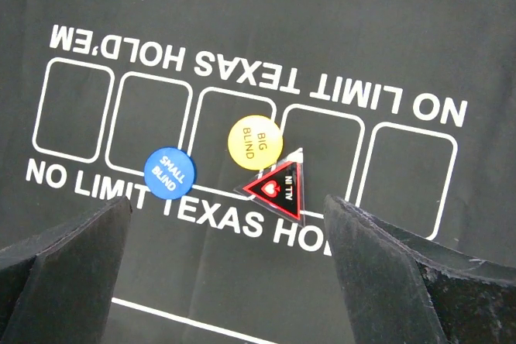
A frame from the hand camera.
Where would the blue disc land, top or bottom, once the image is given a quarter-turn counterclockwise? bottom
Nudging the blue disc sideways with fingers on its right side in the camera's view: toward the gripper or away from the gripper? away from the gripper
